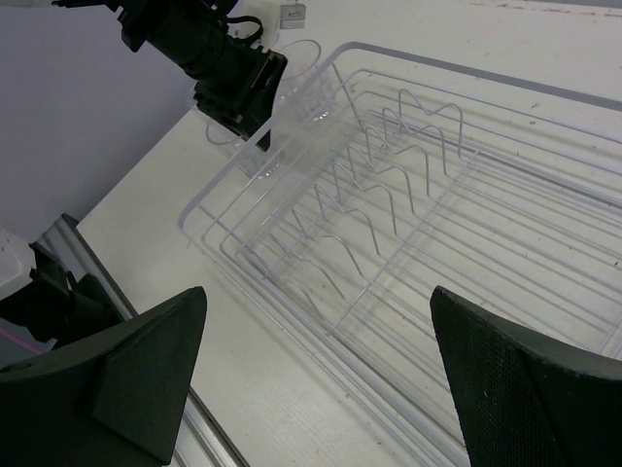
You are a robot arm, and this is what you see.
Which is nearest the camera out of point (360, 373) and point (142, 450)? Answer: point (142, 450)
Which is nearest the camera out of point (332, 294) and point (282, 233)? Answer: point (332, 294)
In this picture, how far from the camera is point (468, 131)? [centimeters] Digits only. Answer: 47.1
